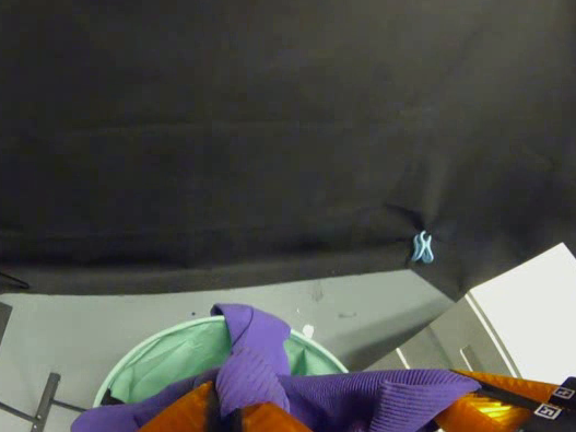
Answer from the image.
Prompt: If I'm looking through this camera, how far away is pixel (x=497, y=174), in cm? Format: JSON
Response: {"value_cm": 84.9}

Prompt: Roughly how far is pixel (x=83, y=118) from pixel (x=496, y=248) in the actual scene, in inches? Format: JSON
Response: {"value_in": 46.5}

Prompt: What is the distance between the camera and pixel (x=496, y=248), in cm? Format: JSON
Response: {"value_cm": 99.3}

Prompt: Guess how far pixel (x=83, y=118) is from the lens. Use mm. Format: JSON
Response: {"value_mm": 453}

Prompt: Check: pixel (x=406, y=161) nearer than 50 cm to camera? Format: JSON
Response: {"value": false}

